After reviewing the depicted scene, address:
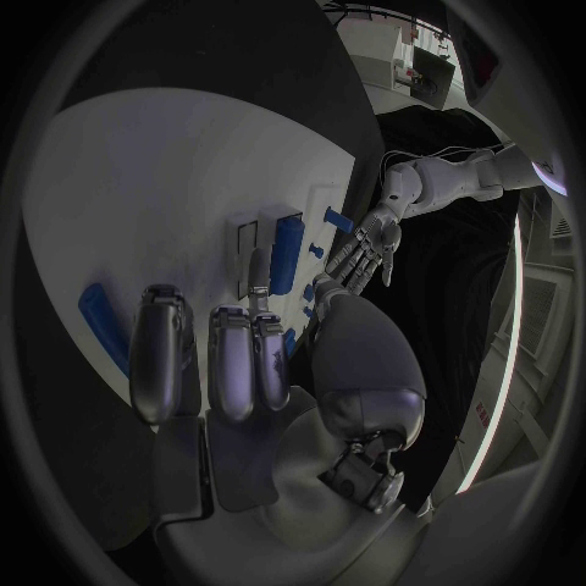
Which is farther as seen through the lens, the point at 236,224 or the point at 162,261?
the point at 236,224

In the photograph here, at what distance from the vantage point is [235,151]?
0.089 meters

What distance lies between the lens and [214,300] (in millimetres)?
130

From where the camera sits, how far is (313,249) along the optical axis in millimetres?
240

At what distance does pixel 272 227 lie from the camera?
13.2cm

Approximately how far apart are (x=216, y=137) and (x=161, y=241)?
0.057 meters

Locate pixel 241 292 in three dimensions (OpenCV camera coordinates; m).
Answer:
(-0.042, 0.000, 0.141)

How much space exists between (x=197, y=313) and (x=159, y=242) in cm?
5.7

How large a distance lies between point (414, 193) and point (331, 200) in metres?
0.250

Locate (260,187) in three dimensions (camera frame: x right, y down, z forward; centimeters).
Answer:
(-2.3, -6.7, 12.1)

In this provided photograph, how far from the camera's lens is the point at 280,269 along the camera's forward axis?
0.488 feet

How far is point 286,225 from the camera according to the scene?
0.132 metres

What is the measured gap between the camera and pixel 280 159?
0.124 m

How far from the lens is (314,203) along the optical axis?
0.203 m

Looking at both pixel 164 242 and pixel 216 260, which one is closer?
pixel 164 242

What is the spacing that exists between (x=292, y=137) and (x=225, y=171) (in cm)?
7.3

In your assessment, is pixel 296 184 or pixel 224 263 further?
pixel 296 184

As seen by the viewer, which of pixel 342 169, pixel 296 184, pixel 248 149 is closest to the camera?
pixel 248 149

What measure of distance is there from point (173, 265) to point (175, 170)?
0.045 meters

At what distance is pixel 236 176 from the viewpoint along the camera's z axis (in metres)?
0.098

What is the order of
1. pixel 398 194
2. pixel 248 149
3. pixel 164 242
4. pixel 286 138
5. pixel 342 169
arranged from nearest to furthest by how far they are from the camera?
1. pixel 164 242
2. pixel 248 149
3. pixel 286 138
4. pixel 342 169
5. pixel 398 194

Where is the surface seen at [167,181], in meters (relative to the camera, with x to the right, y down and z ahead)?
(-0.062, -0.045, 0.064)
